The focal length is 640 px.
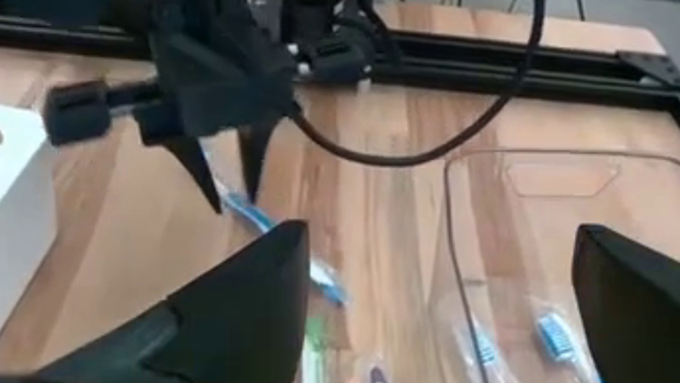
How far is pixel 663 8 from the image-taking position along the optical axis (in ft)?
9.162

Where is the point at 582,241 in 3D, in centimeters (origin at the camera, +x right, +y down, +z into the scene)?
(4.0, 0.8, 10.3)

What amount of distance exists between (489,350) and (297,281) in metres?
0.324

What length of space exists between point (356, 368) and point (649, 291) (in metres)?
0.314

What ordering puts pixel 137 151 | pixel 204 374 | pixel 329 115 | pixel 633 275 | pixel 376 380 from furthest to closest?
pixel 329 115, pixel 137 151, pixel 376 380, pixel 633 275, pixel 204 374

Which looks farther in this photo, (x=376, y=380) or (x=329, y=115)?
(x=329, y=115)

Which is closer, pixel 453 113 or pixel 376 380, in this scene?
pixel 376 380

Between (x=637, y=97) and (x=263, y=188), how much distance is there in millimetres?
379

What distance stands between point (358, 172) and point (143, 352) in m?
0.443

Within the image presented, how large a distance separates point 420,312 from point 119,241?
20.0 cm

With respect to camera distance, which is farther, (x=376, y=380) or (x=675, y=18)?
(x=675, y=18)

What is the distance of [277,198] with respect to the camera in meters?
0.477

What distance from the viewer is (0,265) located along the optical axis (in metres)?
0.358

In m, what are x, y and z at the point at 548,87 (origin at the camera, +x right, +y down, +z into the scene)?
(0.202, -0.100, 0.605)

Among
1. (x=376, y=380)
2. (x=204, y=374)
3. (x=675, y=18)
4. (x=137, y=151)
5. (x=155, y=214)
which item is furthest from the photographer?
(x=675, y=18)

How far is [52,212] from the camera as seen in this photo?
1.355 ft

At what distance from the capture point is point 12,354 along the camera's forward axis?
370 millimetres

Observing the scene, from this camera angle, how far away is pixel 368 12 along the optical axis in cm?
57.9

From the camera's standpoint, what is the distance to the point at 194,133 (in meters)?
0.318

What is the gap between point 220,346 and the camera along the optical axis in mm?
68

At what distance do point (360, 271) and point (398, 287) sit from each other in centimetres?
2.7

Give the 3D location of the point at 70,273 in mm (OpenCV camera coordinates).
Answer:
(-165, 50, 413)

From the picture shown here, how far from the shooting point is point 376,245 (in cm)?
45.1
